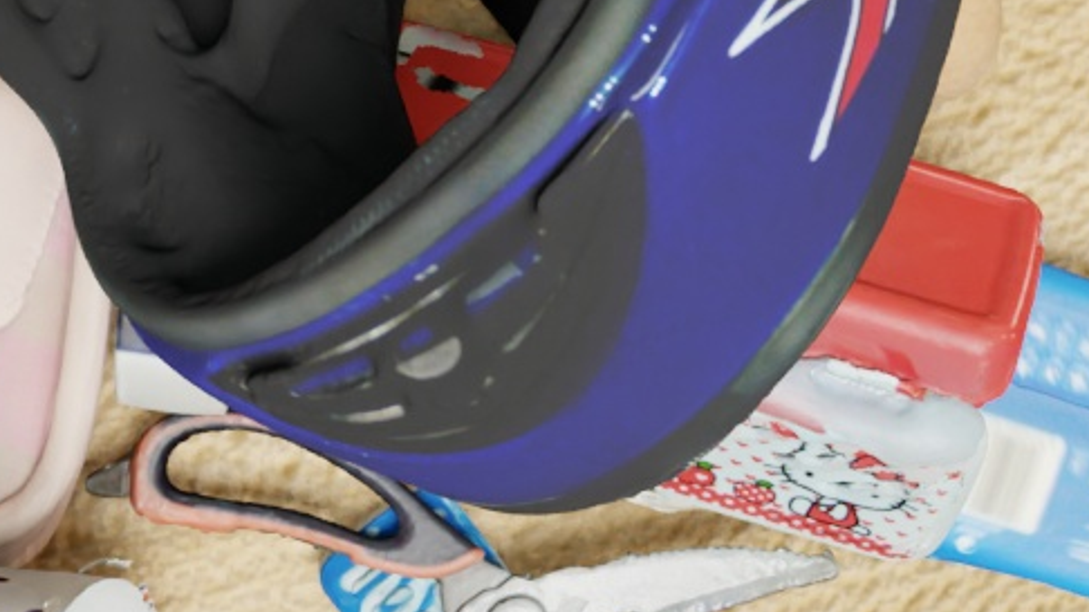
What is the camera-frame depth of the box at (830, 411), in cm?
58.0
